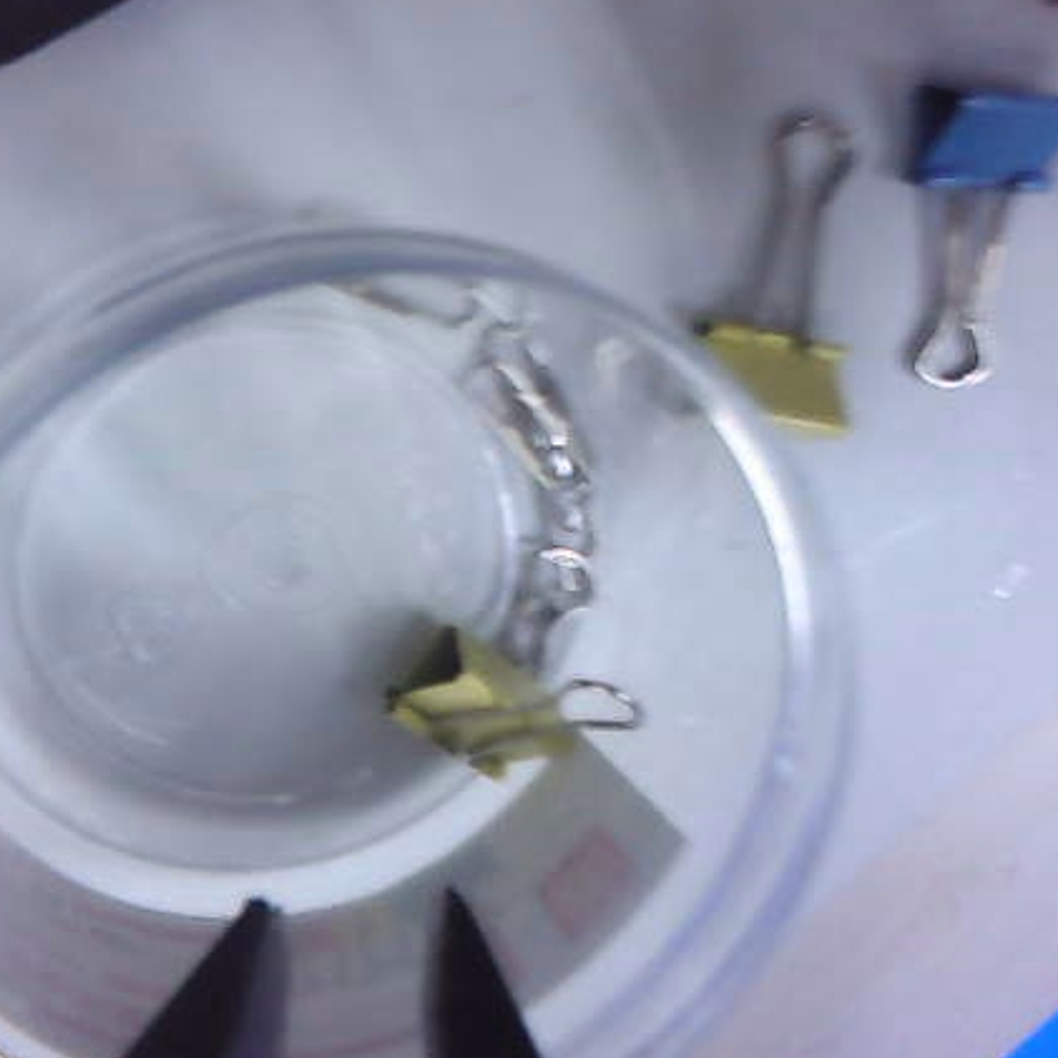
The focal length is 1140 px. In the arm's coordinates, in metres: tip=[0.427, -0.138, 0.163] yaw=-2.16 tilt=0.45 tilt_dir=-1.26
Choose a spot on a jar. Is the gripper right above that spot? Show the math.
Jar: at (330, 672)
Where the gripper would land: (260, 644)
Error right in the image ≈ 0.011 m
Error up in the image ≈ -0.005 m
Image right, in the arm's axes = (cos(yaw), sin(yaw)) = (cos(-2.16), sin(-2.16)) = (-0.556, -0.831)
Image up, in the arm's axes = (-sin(yaw), cos(yaw)) = (0.831, -0.556)
Move = error right * image right + error up * image up = 0.011 * (-0.556, -0.831) + (-0.005) * (0.831, -0.556) = (-0.010, -0.006) m
Target = tip + move = (0.427, -0.138) + (-0.010, -0.006) = (0.417, -0.144) m
Length of the move = sqrt((-0.010)^2 + (-0.006)^2) = 0.012 m
Lined up (within 0.02 m)? 0.012 < 0.02, so yes
